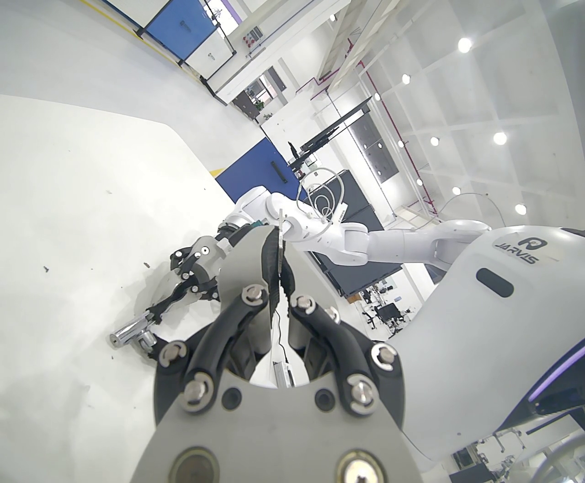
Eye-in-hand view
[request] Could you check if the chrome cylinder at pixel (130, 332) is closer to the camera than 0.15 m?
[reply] no
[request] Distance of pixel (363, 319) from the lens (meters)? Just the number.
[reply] 5.710
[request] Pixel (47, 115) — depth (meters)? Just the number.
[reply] 0.303
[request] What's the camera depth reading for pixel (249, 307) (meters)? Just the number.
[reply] 0.084
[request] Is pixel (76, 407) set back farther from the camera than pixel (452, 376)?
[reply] no
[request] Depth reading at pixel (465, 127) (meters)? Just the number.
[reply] 3.926
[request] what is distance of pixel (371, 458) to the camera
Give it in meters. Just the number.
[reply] 0.048
